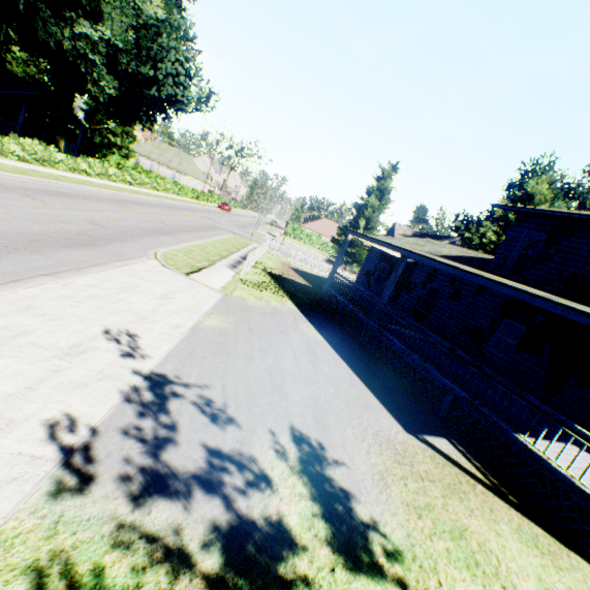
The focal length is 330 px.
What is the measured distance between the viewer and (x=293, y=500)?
15.3ft

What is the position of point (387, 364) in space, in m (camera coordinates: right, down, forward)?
(3.73, 2.78, 12.94)

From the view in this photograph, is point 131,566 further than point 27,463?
No

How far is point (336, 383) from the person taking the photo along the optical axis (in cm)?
914

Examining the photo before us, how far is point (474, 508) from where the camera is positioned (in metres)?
6.14

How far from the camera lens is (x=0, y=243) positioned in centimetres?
904

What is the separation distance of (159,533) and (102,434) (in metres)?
1.63

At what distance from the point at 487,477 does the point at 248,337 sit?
7.03 m

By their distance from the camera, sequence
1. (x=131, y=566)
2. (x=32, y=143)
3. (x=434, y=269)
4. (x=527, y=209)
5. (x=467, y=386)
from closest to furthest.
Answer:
(x=131, y=566)
(x=467, y=386)
(x=527, y=209)
(x=434, y=269)
(x=32, y=143)

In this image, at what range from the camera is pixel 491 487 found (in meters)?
7.15

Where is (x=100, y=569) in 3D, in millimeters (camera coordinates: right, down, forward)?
(-1792, 2550, 3050)

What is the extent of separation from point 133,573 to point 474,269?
13591mm

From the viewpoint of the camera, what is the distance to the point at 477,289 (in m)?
15.7

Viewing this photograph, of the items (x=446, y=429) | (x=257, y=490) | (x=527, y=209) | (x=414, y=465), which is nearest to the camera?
(x=257, y=490)

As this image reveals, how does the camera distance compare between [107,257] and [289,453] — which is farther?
[107,257]

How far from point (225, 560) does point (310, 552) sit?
1.10 meters

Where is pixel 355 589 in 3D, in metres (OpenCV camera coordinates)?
(0.72, 3.48, 3.76)

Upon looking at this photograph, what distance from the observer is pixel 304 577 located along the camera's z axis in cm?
368

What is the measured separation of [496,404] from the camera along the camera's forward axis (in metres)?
10.2

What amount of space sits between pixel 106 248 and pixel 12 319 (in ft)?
22.6

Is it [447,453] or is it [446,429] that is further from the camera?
[446,429]

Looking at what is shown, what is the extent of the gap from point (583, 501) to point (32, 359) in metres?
10.8

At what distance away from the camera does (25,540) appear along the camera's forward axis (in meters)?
3.06
